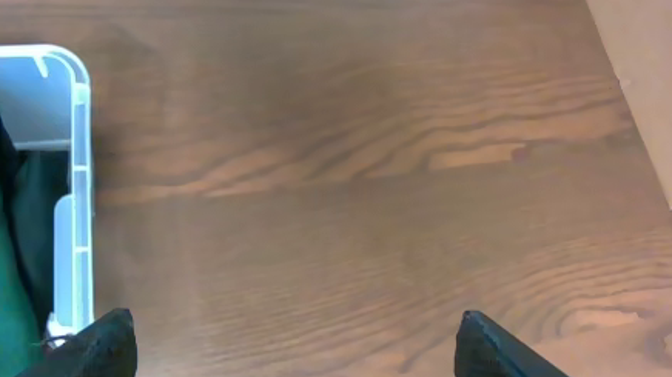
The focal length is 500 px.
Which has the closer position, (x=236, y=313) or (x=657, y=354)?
(x=236, y=313)

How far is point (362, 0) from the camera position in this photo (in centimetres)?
55.4

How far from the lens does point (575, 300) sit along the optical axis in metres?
0.52

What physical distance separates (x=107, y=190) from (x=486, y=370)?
409 millimetres

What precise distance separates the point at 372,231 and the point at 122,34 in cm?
30.8

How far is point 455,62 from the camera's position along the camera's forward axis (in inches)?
22.15

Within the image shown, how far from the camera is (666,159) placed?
0.58 meters

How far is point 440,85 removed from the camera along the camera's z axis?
0.55m

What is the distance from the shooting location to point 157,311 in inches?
16.06

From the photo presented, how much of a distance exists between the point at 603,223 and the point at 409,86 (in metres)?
0.25

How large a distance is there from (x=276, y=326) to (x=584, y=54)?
48.5 centimetres

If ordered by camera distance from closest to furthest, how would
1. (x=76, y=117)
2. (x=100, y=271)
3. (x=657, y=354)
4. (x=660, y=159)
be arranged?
(x=76, y=117)
(x=100, y=271)
(x=657, y=354)
(x=660, y=159)

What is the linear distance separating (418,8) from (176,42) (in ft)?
0.90

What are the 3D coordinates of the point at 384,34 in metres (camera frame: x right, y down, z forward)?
(0.053, -0.170, 0.549)

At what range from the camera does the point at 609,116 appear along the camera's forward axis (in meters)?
0.60

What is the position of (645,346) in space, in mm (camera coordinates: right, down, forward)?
(304, 156, 524)

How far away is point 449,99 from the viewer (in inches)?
21.49

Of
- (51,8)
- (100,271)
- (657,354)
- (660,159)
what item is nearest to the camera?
(100,271)

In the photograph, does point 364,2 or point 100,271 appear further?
point 364,2

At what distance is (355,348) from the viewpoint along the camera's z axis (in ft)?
1.46

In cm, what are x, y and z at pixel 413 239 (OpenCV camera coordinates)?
(7.3, 4.8, 48.9)

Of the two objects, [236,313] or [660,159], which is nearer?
[236,313]

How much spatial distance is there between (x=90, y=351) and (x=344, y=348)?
38.5 centimetres
